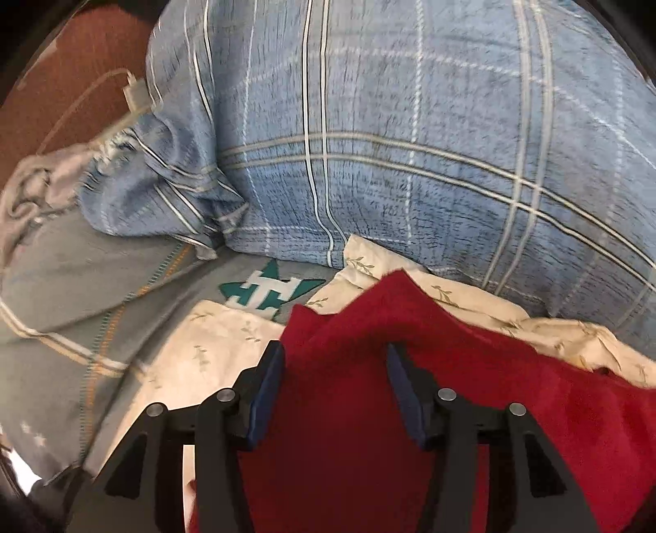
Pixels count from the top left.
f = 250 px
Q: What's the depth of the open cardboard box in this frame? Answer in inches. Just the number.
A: no open cardboard box in this image
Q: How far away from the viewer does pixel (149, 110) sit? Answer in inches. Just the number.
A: 8.3
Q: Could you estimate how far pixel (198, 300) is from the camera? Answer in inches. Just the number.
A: 8.9
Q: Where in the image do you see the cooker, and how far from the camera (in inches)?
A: not in frame
